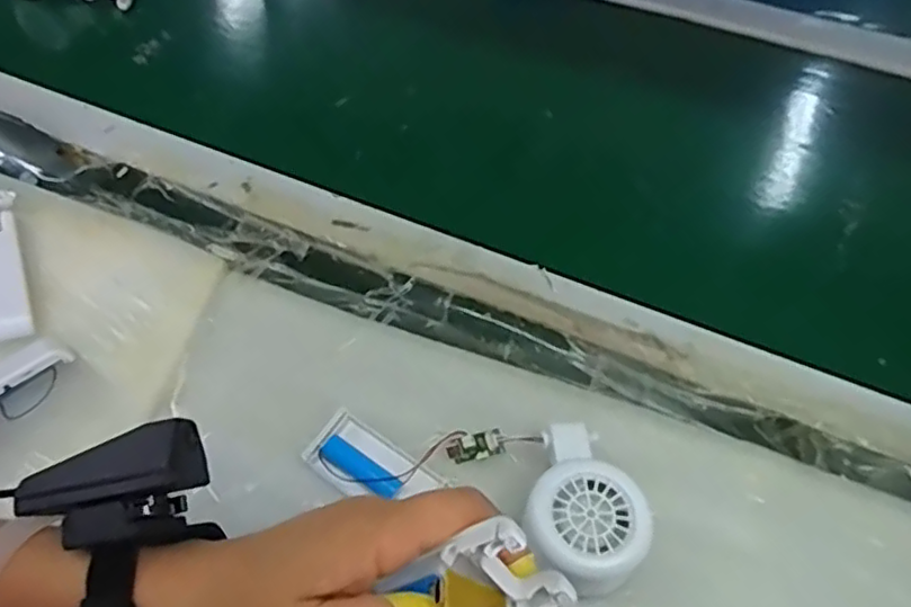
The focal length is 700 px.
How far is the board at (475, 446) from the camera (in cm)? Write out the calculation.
Edges: (445, 451), (506, 439)
Actual span ≈ 3.5 cm
Apparent span = √((506 − 445)² + (451 − 439)²) = 62 px
Depth = focal length × actual span ÷ apparent span = 700 × 3.5 ÷ 62 = 39.5 cm
